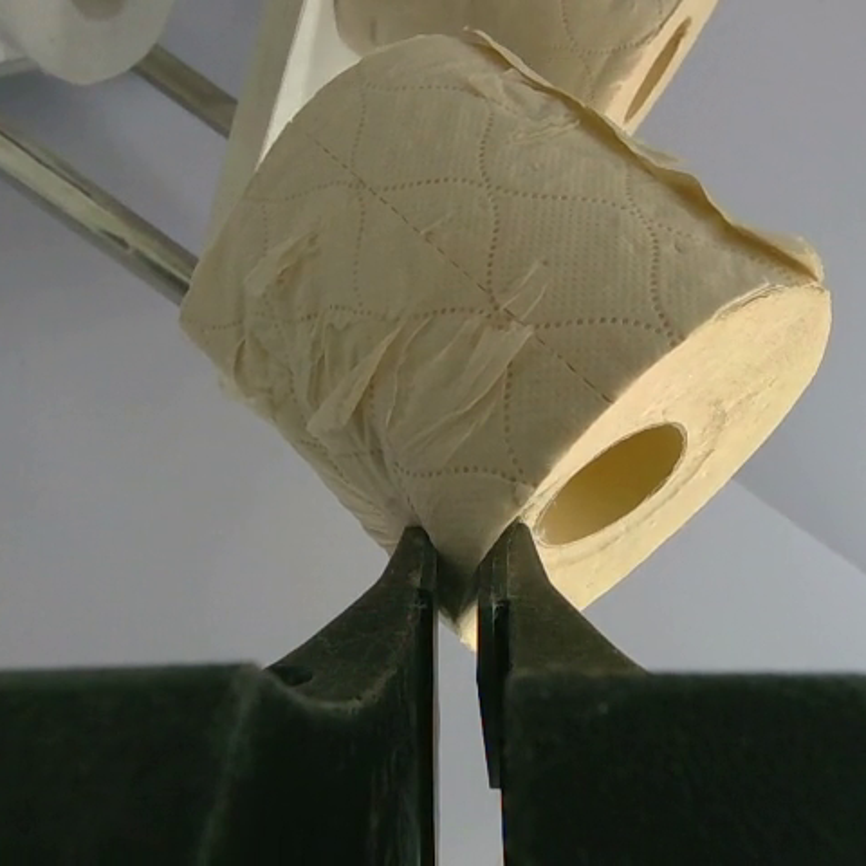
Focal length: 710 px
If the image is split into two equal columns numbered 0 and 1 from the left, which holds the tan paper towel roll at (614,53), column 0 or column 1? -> Column 1.
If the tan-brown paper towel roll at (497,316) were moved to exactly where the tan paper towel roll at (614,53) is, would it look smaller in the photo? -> Yes.
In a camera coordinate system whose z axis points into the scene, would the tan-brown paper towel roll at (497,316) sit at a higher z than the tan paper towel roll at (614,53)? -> No.
